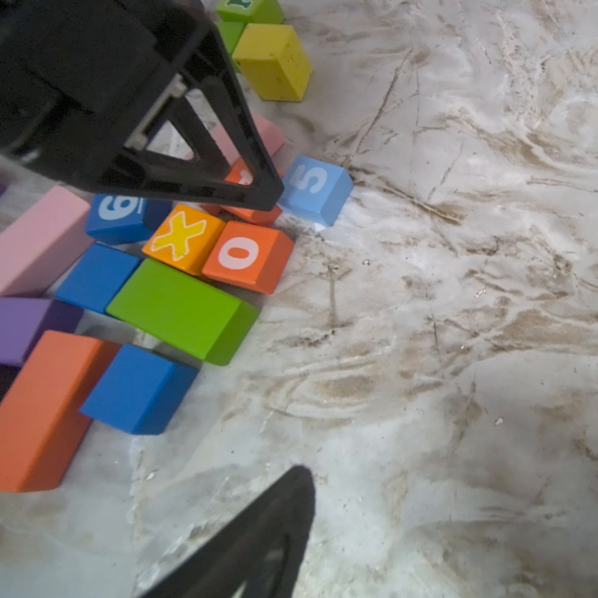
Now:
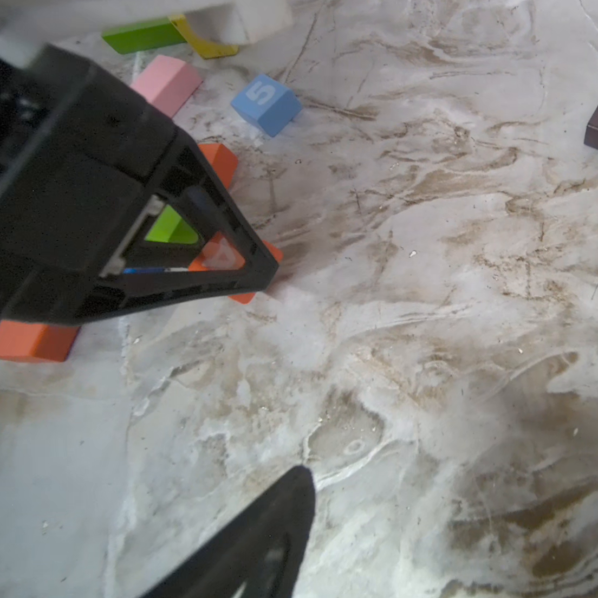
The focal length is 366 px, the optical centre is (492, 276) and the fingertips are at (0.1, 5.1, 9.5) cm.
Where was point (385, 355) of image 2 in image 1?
[461, 562]
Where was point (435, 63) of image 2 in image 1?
[533, 164]
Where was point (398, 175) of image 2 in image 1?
[485, 306]
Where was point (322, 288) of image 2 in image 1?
[386, 447]
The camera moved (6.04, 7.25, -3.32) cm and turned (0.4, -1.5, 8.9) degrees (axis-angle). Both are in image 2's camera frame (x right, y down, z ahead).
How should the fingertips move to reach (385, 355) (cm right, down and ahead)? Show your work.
Match in image 1: (461, 562)
Lens distortion: small
Corrected for the turn = (461, 562) rotated by (-0.4, 1.5, -8.9) degrees = (515, 567)
Parallax in y = 567 − 355 = 212 px
Pixels from centre = 567 − 276 = 291 px
Depth = (focal length × move down − pixels from centre × move ahead) / parallax = (366 × 7.25 − 291 × (-3.32)) / 212 = (2653.5 − (-966.12)) / 212 = 3619.62 / 212 = 17.1 cm
Right of the camera ≈ -5.0 cm
Down from the camera ≈ 3.4 cm
Offset = (right, down, depth) − fingertips = (-5.0, 3.4, 17.1) − (0.1, 5.1, 9.5) = (-5.1, -1.7, 7.6) cm
Between the fingers? no
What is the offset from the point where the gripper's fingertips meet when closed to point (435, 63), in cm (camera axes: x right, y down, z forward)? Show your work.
Match in image 1: (533, 164)
Lens distortion: small, but non-square pixels can throw off triangulation
Estimated depth ≈ 25.2 cm
Right of the camera ≈ -4.0 cm
Down from the camera ≈ -13.7 cm
Offset = (right, down, depth) − fingertips = (-4.0, -13.7, 25.2) − (0.1, 5.1, 9.5) = (-4.1, -18.8, 15.7) cm
Between the fingers? no
